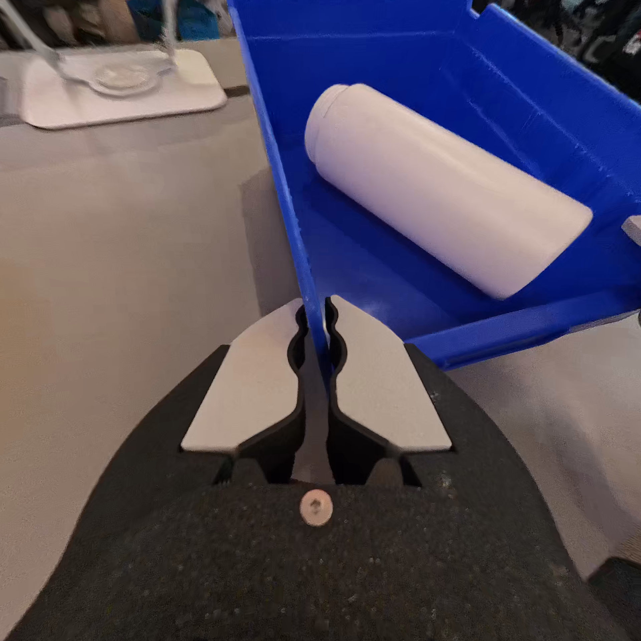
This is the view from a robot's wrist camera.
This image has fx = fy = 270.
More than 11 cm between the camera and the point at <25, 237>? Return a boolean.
True
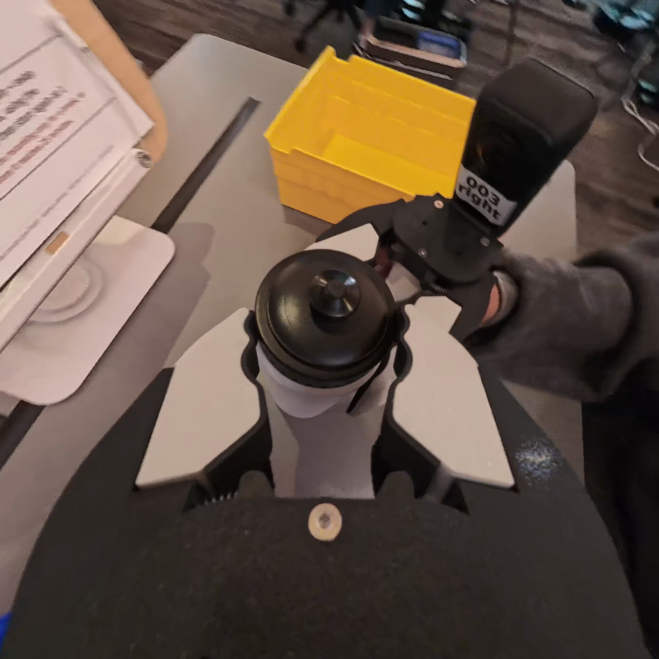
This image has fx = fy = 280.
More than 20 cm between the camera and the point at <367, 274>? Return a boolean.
False
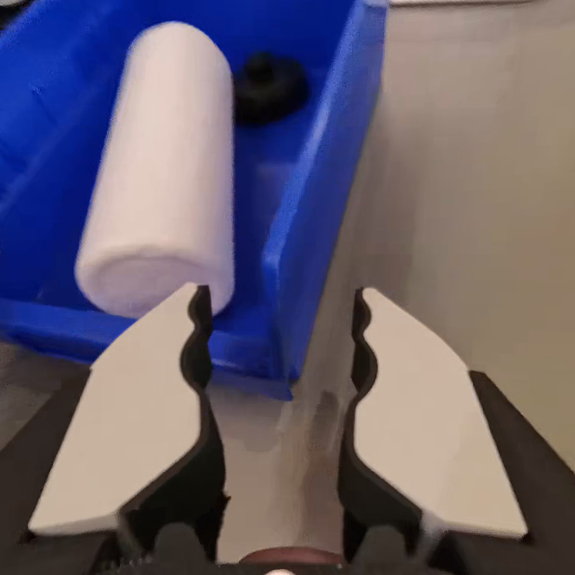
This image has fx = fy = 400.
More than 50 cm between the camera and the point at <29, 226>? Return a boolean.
False
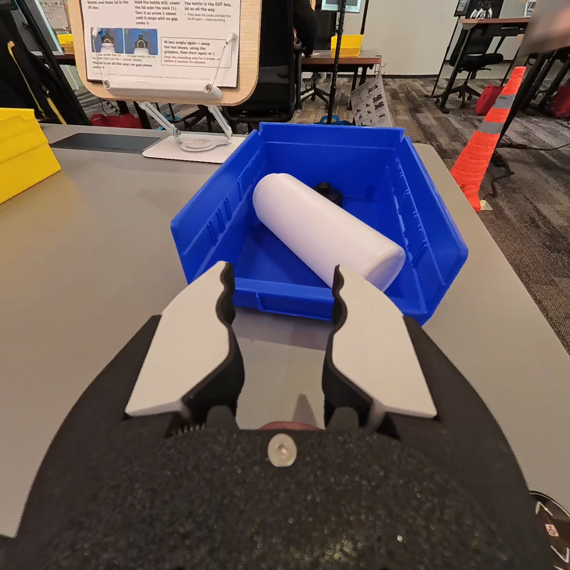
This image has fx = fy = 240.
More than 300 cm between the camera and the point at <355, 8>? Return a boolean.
False
